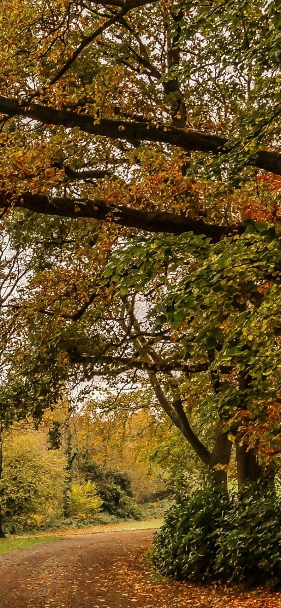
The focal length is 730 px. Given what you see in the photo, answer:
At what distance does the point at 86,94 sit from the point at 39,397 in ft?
26.7

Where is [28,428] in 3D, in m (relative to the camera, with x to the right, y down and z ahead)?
(-5.67, 6.34, 36.84)

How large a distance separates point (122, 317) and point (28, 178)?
7892 millimetres

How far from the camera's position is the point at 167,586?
45.0 feet

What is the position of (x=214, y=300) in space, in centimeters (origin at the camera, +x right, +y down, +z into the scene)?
(79, -3, 792)

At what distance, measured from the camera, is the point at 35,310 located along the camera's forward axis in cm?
1544

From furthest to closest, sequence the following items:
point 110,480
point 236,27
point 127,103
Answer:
point 110,480 > point 127,103 > point 236,27

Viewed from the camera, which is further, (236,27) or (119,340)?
(119,340)

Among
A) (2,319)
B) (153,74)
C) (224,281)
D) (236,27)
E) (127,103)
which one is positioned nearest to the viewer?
(224,281)

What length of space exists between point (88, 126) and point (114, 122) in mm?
341

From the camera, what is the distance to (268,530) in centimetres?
1235

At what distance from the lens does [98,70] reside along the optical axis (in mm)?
12790

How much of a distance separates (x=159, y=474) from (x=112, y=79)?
24.1 m

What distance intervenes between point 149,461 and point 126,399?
10.2 feet

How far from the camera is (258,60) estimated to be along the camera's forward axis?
8.65 metres

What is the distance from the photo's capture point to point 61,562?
18.1 meters

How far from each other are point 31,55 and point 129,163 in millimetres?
2506

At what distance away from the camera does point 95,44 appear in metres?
13.0

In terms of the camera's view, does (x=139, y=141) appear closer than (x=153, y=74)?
Yes

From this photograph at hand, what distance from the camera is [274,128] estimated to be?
871 cm

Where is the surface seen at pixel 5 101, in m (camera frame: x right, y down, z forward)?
(-1.69, -2.53, 9.37)

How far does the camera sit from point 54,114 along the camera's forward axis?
9532 mm

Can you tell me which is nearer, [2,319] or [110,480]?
[2,319]
